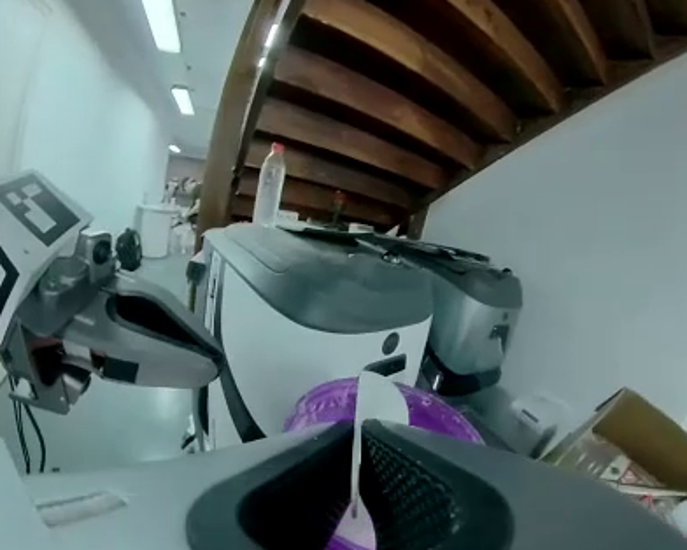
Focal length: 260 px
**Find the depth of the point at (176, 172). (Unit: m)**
about 3.81 m

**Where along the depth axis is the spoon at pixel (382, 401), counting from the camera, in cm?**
about 12 cm

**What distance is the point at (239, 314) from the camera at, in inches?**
about 20 in

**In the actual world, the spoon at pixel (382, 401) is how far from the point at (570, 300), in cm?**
about 127 cm

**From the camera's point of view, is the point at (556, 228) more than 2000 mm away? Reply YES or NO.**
NO

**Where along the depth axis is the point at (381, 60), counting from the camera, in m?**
about 0.84 m

